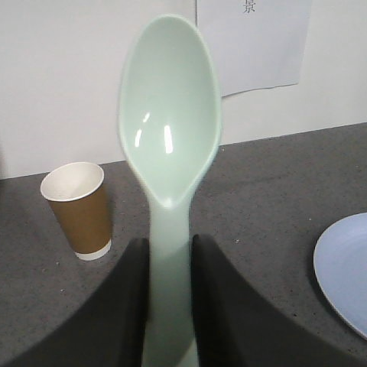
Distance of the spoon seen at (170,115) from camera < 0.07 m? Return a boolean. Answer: false
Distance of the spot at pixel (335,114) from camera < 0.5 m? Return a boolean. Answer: false
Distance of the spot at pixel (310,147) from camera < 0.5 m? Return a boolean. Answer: false
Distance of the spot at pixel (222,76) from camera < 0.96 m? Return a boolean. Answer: true
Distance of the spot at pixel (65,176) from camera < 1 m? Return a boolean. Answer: true
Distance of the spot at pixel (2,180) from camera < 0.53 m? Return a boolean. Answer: false
